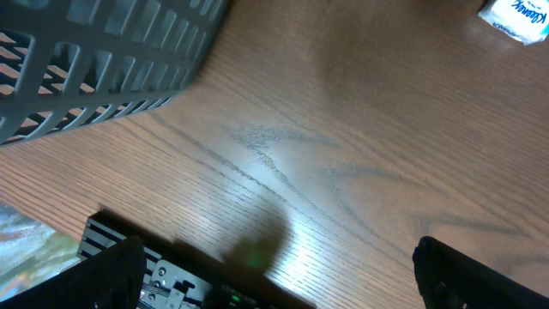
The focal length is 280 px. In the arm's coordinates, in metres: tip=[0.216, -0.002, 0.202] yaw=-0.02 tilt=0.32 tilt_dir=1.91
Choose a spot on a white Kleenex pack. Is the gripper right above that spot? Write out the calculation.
White Kleenex pack: at (515, 15)
Where the gripper would land: (299, 156)
Error right in the image ≈ 0.179 m
Error up in the image ≈ 0.130 m
Image right, in the arm's axes = (cos(yaw), sin(yaw)) = (cos(-0.02), sin(-0.02)) = (1.000, -0.020)
Image up, in the arm's axes = (-sin(yaw), cos(yaw)) = (0.020, 1.000)
Move = error right × image right + error up × image up = 0.179 × (1.000, -0.020) + 0.130 × (0.020, 1.000) = (0.182, 0.126) m
Goal = tip + move = (0.216, -0.002) + (0.182, 0.126) = (0.398, 0.124) m
Distance to move = √(0.182² + 0.126²) = 0.221 m
Lined up (within 0.02 m)? 0.221 ≥ 0.02, so no
